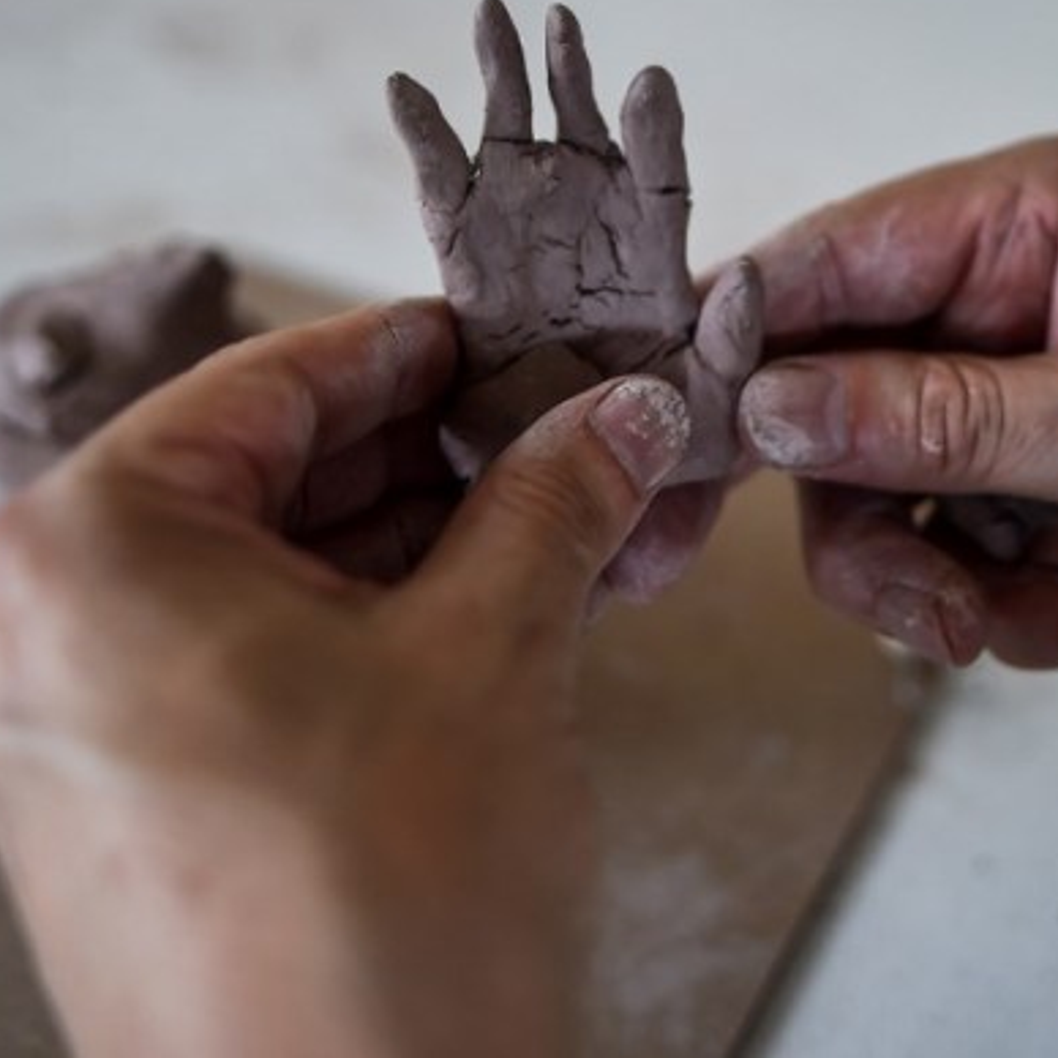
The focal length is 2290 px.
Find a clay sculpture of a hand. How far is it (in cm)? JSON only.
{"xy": [571, 249], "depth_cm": 37.3}
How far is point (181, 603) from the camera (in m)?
0.291
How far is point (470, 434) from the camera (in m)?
0.372
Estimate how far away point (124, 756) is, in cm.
28.7
